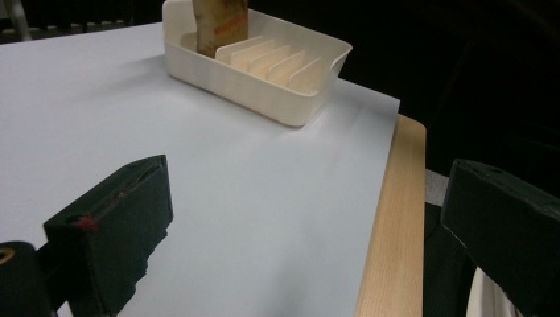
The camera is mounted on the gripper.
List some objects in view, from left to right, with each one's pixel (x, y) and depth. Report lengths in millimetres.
1. brown snack packet: [219, 23]; 362 mm
2. white plastic dish rack: [284, 71]; 370 mm

